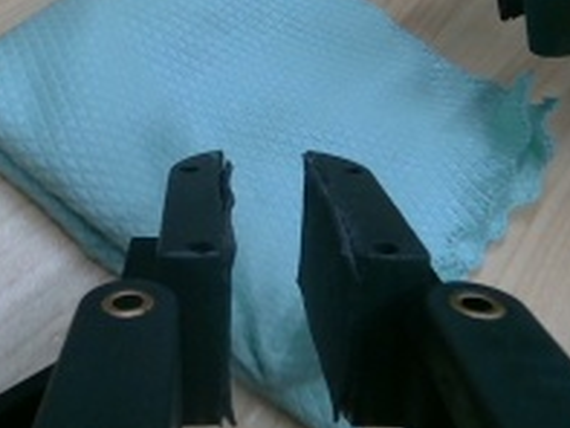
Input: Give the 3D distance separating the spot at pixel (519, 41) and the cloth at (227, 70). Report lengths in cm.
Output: I'd say 11.5 cm.
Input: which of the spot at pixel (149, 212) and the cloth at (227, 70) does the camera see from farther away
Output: The cloth at (227, 70) is deeper.
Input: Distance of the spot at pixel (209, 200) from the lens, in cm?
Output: Around 8.8 cm.
